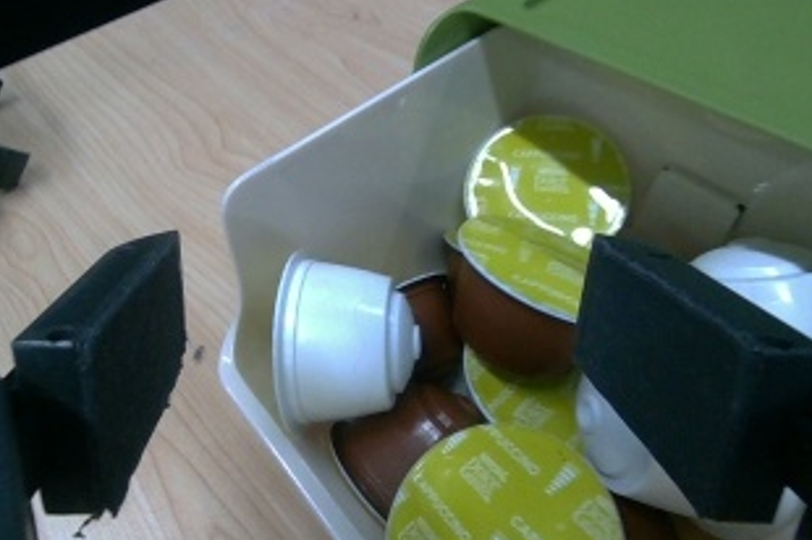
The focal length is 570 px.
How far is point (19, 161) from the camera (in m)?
0.311
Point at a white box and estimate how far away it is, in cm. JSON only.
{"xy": [347, 192], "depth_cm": 17.2}
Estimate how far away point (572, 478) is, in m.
0.126
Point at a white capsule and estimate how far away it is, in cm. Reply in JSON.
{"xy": [339, 336], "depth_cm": 15.4}
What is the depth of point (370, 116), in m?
0.160
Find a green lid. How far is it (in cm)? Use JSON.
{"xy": [713, 19], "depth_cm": 15.6}
